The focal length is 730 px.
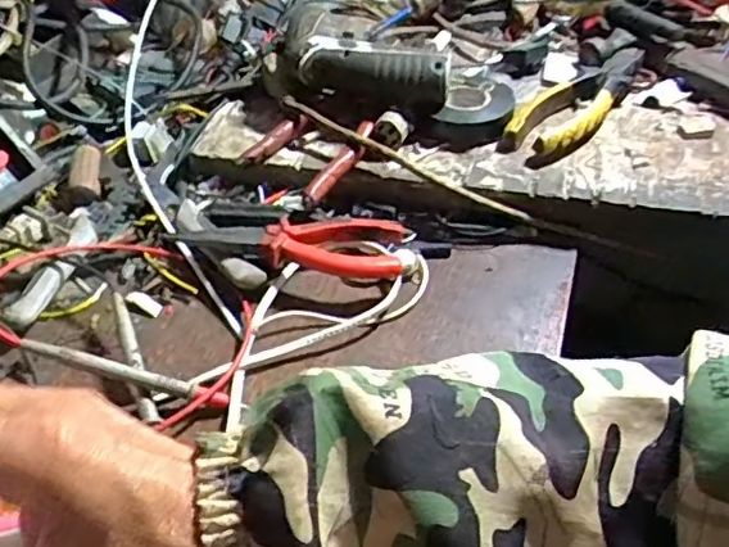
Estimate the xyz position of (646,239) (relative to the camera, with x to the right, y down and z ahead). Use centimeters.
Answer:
(18.9, -2.3, 49.2)

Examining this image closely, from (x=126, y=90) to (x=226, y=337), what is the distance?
0.934 feet

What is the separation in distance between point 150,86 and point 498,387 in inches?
18.25

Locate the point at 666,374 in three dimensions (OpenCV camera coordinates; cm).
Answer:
(14.1, 4.7, 34.0)

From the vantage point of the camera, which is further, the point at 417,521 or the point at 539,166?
the point at 539,166

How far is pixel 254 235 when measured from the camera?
0.470m

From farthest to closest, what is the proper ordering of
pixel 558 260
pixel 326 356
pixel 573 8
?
pixel 573 8
pixel 558 260
pixel 326 356

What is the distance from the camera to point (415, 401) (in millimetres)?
296

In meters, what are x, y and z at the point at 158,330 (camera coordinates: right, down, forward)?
(-0.128, 0.035, 0.455)

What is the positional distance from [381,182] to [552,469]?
11.01 inches

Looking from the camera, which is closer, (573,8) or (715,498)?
(715,498)

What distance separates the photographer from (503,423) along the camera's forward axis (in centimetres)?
30.0

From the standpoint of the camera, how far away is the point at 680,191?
1.606 ft

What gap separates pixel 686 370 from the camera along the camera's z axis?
340mm

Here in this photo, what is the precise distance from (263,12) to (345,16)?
84 mm

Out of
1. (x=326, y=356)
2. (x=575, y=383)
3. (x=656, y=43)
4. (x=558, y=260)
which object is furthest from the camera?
(x=656, y=43)

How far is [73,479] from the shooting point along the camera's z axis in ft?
0.796

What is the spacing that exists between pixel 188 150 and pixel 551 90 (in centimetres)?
28.9

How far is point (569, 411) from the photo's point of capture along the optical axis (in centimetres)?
31.5

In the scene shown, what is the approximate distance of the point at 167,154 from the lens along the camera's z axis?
58.6 centimetres

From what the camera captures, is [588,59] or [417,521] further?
[588,59]

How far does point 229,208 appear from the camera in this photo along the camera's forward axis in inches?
20.10
